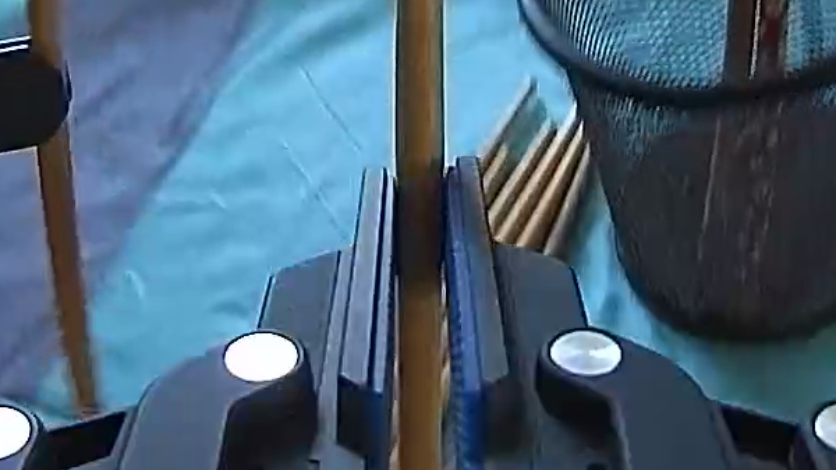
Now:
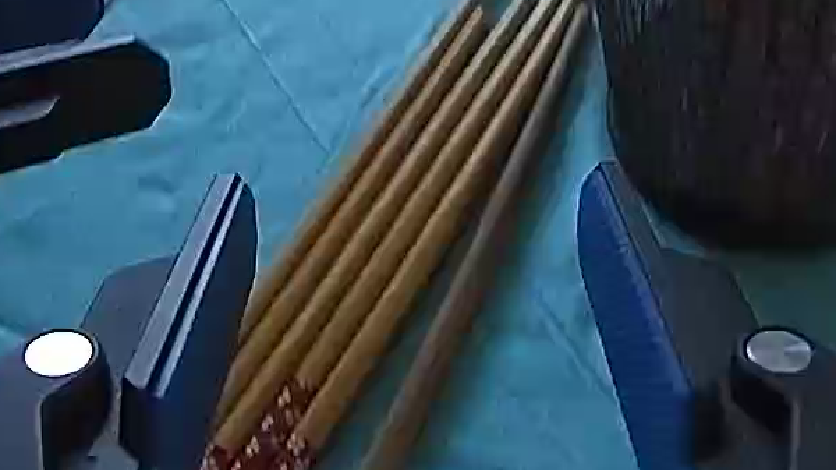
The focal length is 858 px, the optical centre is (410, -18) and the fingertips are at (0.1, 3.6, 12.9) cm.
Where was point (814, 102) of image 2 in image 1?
[771, 220]
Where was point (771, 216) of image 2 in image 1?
[756, 315]
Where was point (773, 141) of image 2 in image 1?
[752, 252]
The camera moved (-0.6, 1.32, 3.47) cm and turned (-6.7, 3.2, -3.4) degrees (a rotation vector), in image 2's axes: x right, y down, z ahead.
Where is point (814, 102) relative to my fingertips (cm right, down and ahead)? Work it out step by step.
In image 1: (771, 220)
Lens distortion: large, but it has little effect on this depth
Without the rotation = (771, 220) rotated by (6.7, -3.2, 3.4) degrees = (696, 130)
Parallax in x = 696 - 814 = -118 px
Pixels from centre = 696 - 410 = 286 px
Depth = (focal length · move right - pixels from centre · move ahead) / parallax = (858 · (-0.6) - 286 · 3.47) / (-118) = (-514.8 - 992.42) / (-118) = -1507.22 / (-118) = 12.8 cm
Right of the camera ≈ 6.6 cm
Down from the camera ≈ 2.0 cm
From the fingertips = (right, down, depth) - fingertips = (6.6, 2.0, 12.8) - (0.1, 3.6, 12.9) = (6.5, -1.6, -0.1) cm
Between the fingers? no
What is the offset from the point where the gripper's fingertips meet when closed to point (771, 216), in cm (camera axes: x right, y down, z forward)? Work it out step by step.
In image 1: (756, 315)
Lens distortion: large, but it has little effect on this depth
Without the rotation = (756, 315) rotated by (6.7, -3.2, 3.4) degrees = (673, 216)
Parallax in x = 673 - 771 = -98 px
Pixels from centre = 673 - 410 = 263 px
Depth = (focal length · move right - pixels from centre · move ahead) / parallax = (858 · (-0.6) - 263 · 3.47) / (-98) = (-514.8 - 912.61) / (-98) = -1427.41 / (-98) = 14.6 cm
Right of the camera ≈ 6.7 cm
Down from the camera ≈ 4.4 cm
From the fingertips = (right, down, depth) - fingertips = (6.7, 4.4, 14.6) - (0.1, 3.6, 12.9) = (6.6, 0.8, 1.7) cm
Between the fingers? no
